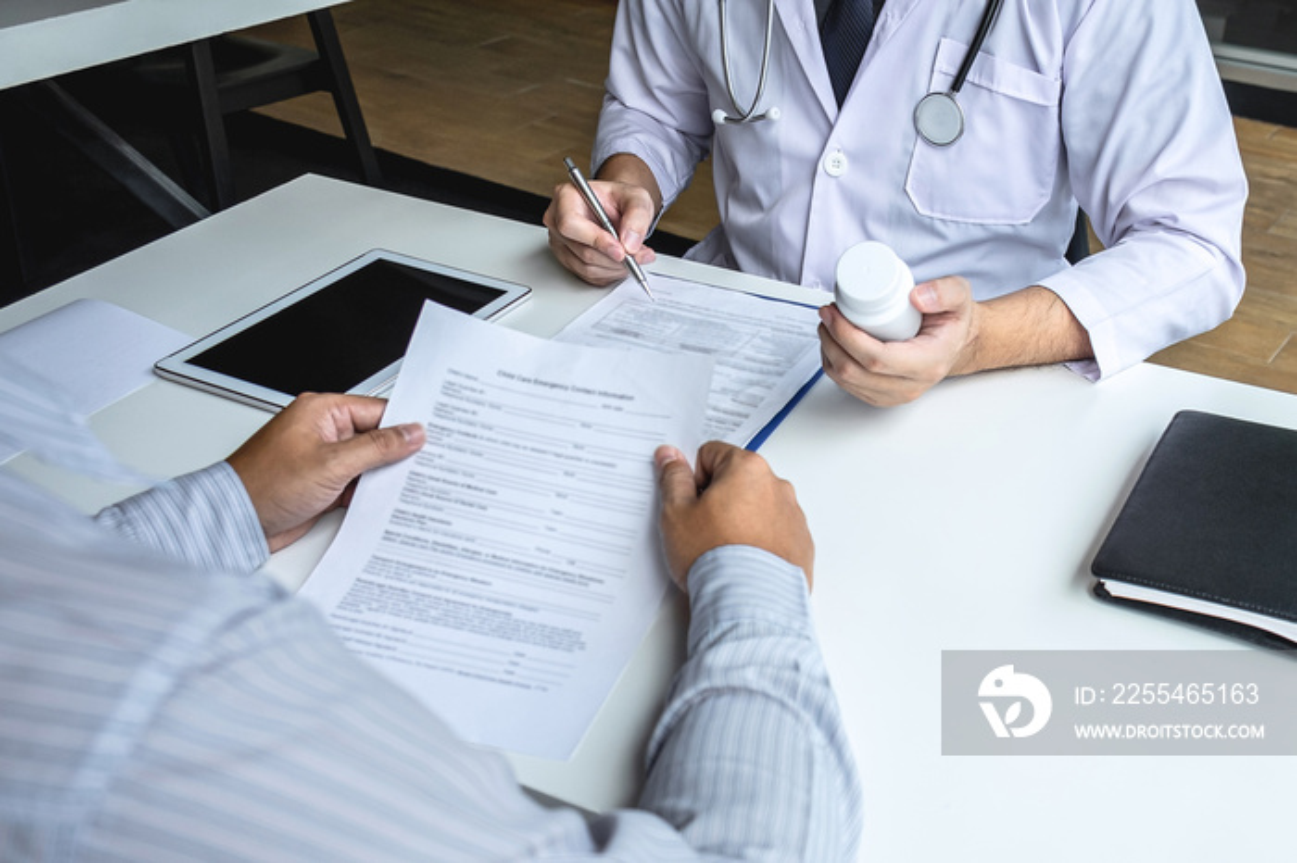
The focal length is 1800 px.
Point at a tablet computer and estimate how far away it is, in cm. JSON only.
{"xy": [332, 330], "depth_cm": 128.7}
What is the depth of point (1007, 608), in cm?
102.0
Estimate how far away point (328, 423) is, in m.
1.125
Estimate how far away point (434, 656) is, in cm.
99.6
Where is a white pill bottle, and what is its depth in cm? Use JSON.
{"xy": [877, 291], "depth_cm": 109.7}
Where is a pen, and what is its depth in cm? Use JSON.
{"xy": [604, 221], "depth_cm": 133.2}
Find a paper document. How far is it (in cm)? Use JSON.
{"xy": [514, 530], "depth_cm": 106.5}
